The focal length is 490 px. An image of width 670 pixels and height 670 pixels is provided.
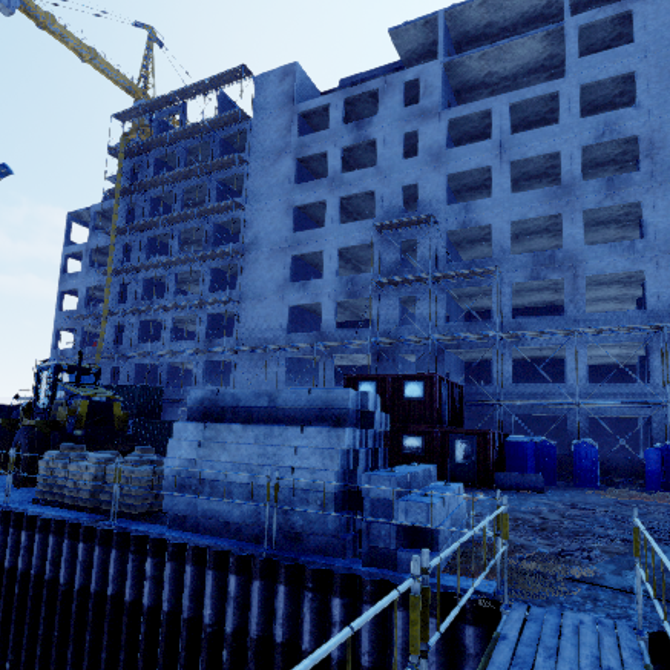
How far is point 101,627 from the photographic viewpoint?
371 inches

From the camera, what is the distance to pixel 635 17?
1211 inches

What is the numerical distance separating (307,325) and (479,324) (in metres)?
15.1

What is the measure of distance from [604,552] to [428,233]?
26429 mm

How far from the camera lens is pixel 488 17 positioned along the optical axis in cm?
3727

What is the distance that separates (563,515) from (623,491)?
785 cm

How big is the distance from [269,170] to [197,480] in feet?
116

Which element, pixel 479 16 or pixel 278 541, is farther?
pixel 479 16

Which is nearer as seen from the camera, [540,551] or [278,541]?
[278,541]

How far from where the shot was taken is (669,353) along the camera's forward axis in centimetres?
2639

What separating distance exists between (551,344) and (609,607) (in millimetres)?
24426

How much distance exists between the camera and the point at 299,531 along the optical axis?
8.53 meters

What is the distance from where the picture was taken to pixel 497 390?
28102 millimetres

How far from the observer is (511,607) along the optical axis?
621cm

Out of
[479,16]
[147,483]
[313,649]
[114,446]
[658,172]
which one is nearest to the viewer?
[313,649]

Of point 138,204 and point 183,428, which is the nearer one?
point 183,428

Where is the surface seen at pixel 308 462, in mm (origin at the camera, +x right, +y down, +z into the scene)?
(-487, 2321, 8732)

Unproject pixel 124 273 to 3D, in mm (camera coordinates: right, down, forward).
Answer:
(-20134, -5737, 46770)

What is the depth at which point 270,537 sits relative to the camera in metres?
8.78

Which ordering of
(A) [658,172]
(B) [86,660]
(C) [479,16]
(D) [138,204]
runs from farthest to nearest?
(D) [138,204]
(C) [479,16]
(A) [658,172]
(B) [86,660]

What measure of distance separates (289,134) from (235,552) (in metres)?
38.2

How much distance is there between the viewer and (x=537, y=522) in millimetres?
13259

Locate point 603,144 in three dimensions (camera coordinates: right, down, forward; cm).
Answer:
(1625, -1145, 3121)
